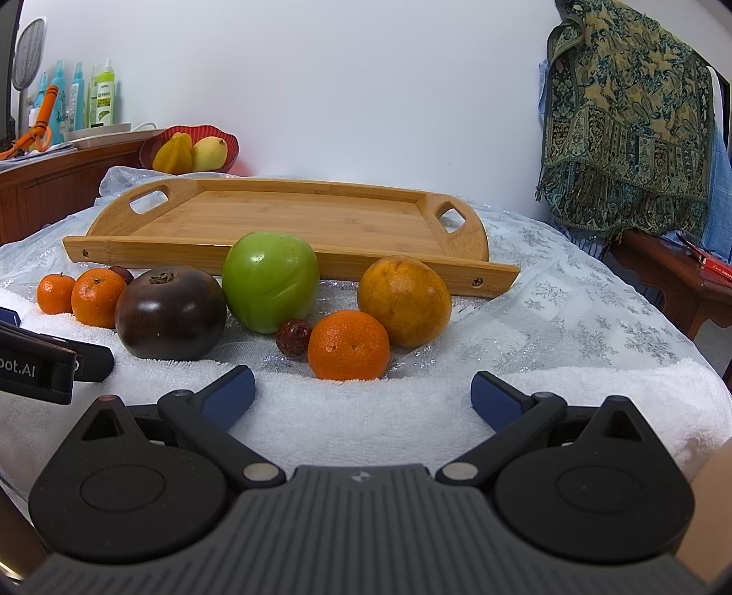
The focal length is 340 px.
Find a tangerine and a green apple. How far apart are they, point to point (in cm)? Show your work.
Tangerine: pixel (349, 343), depth ≈ 15.3 cm
Green apple: pixel (270, 278), depth ≈ 17.1 cm
Difference in the image plane ≈ 5.2 cm
Depth difference = 17.1 − 15.3 = 1.8 cm
Straight-line distance = √(difference in the image plane² + depth difference²) = √(5.2² + 1.8²) = 5.5 cm
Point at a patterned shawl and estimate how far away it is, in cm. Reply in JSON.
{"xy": [629, 122], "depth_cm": 54.3}
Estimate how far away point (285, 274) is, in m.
0.17
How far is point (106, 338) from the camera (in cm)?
15.2
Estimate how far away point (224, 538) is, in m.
0.04
